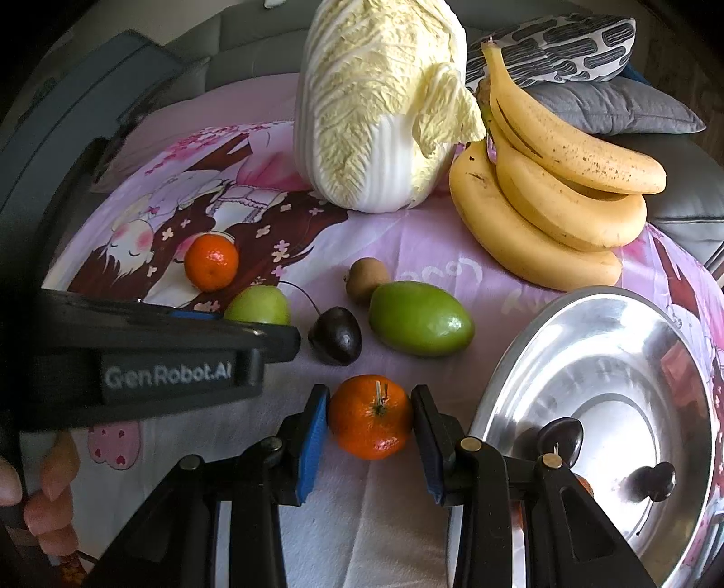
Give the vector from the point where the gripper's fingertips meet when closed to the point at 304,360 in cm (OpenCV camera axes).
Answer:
(-3.6, -1.3, 2.0)

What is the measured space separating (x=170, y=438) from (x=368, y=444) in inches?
4.82

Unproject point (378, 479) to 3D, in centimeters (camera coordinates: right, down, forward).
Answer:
(0.5, 7.6, 11.6)

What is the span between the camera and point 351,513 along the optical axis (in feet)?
0.352

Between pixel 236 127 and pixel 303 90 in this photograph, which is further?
pixel 236 127

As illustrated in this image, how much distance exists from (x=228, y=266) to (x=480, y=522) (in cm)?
19.0

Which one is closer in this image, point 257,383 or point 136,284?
point 257,383

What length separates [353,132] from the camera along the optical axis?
0.438ft

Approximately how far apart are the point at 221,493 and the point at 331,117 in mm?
181

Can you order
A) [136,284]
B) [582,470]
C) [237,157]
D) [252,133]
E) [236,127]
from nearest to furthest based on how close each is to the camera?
[582,470] < [136,284] < [237,157] < [252,133] < [236,127]

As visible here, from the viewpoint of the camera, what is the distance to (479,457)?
0.070 metres

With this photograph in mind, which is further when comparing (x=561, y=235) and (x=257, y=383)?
(x=561, y=235)

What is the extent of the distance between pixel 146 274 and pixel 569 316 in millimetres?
322

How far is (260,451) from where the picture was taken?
74 mm

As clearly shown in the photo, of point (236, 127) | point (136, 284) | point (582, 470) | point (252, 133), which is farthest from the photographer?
point (236, 127)

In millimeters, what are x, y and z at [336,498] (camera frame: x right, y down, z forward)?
(-15, 85, 111)

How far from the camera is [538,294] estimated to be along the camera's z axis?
0.167m

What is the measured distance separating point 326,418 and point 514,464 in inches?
3.12

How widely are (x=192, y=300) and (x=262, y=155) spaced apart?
0.209 metres

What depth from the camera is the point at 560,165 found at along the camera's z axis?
0.124 meters

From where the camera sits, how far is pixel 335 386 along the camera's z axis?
141mm

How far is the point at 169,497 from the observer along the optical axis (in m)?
0.050

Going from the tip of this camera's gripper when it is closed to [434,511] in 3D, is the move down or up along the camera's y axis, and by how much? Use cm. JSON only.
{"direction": "down", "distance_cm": 5.5}

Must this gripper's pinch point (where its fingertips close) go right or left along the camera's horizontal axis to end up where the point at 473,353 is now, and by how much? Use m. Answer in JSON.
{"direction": "right", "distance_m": 0.058}

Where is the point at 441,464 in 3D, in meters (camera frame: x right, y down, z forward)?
(0.022, 0.043, 0.072)

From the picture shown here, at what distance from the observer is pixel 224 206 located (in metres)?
0.220

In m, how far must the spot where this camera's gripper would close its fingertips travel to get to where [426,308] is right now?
0.049
